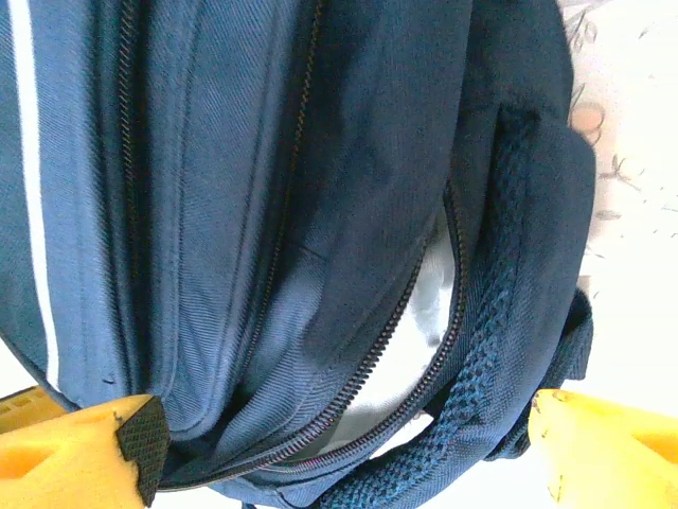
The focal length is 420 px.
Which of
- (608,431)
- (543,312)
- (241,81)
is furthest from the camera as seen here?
(543,312)

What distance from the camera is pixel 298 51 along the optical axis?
89 millimetres

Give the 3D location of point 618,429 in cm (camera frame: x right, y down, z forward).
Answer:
(4.7, 3.0, 7.0)

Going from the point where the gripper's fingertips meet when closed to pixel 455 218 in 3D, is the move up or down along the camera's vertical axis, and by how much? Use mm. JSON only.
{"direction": "up", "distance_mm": 45}

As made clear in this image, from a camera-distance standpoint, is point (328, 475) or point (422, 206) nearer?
point (422, 206)

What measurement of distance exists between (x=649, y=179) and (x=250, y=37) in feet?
0.399

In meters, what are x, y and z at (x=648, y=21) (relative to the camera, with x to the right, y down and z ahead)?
(0.089, -0.068, 0.119)

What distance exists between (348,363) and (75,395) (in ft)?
0.411

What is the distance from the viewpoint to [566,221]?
0.356ft

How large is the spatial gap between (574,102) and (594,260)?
0.169 ft

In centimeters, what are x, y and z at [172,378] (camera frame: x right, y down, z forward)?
(-5.5, 4.0, 13.4)

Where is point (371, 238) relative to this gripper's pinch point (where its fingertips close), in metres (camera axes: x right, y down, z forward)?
(0.005, -0.039, 0.000)

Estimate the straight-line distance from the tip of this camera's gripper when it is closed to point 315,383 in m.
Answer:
0.015

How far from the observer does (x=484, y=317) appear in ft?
0.367

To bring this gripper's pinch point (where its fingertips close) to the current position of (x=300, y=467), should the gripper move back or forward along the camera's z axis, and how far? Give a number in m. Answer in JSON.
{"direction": "forward", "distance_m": 0.041}

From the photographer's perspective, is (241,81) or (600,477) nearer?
(600,477)

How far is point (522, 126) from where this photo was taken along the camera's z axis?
106 millimetres

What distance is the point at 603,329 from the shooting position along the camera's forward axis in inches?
5.40

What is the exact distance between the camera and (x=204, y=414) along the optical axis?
0.133 metres

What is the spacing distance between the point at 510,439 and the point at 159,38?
0.479 feet

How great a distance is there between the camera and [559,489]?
0.083 meters

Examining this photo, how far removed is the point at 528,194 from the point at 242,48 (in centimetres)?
7.7

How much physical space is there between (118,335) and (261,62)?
0.089m

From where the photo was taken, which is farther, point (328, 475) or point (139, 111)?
point (328, 475)

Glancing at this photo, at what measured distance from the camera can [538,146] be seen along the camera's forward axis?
0.105 meters

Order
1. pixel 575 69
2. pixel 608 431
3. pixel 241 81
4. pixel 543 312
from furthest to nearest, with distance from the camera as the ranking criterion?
pixel 575 69
pixel 543 312
pixel 241 81
pixel 608 431

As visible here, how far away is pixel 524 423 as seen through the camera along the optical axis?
0.417 ft
